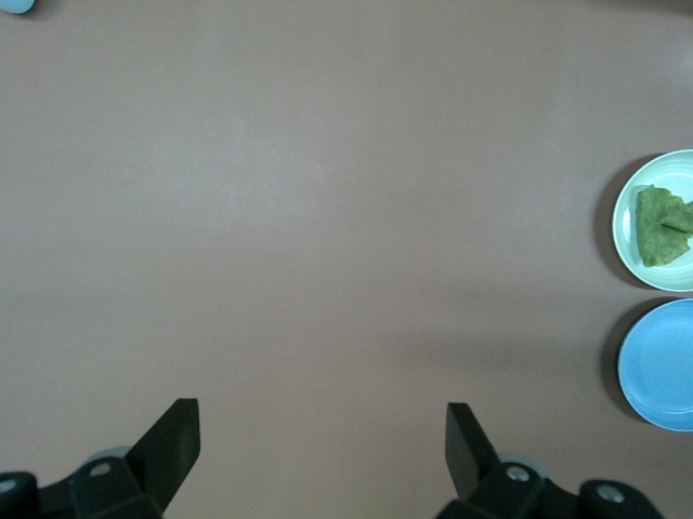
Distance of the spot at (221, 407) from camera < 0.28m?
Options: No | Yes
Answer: No
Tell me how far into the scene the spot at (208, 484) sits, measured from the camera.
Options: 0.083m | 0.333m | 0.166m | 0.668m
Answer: 0.668m
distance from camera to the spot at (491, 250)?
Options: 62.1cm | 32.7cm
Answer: 62.1cm
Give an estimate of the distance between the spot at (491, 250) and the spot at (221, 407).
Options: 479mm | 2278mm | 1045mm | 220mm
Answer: 479mm
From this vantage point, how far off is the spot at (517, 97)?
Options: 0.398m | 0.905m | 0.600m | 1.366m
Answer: 0.600m
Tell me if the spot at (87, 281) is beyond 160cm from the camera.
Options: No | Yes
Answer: No
